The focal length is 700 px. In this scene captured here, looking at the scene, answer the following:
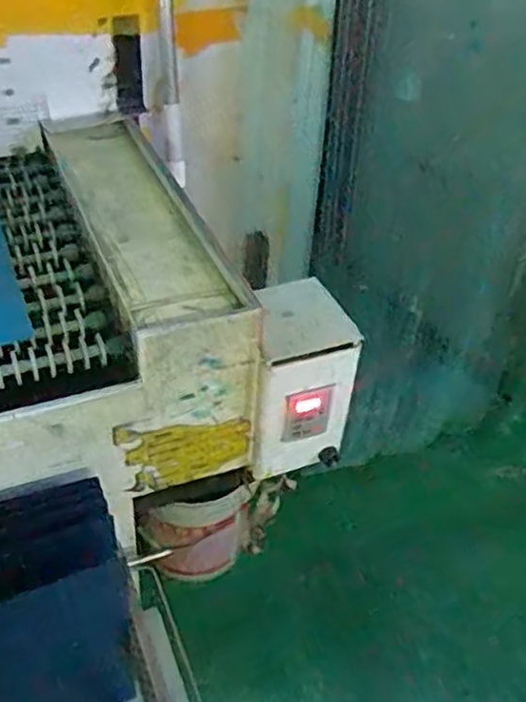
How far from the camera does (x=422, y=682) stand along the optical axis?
155.9 cm

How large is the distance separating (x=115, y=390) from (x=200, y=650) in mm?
1178

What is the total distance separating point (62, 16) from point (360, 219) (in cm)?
67.1

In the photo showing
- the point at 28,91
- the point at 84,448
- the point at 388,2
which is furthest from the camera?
the point at 388,2

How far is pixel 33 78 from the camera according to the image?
3.469ft

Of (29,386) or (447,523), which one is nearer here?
(29,386)

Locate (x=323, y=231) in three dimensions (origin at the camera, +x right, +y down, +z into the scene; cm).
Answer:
(11.9, -23.8, 141.1)

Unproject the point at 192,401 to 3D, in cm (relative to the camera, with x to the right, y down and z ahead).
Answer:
(-8.3, 5.8, 81.2)

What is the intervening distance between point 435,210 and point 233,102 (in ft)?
1.600

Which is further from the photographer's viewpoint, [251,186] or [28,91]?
[251,186]

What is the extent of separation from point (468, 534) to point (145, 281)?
4.275ft

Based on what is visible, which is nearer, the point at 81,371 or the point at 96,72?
the point at 81,371

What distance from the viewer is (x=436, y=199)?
1.438 meters

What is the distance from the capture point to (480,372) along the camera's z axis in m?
1.764

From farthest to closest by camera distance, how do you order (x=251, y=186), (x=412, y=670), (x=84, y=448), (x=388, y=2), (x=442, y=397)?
(x=442, y=397) → (x=412, y=670) → (x=251, y=186) → (x=388, y=2) → (x=84, y=448)

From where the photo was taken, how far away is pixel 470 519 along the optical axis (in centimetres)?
182.6

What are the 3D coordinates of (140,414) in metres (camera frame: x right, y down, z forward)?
(-0.140, 0.072, 0.791)

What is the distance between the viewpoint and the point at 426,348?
5.492 ft

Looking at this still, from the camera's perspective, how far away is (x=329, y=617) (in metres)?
1.695

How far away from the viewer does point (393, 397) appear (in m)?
1.737

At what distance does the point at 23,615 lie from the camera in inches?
26.66

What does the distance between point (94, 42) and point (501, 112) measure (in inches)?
29.90

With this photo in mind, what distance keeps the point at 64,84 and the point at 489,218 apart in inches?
35.48
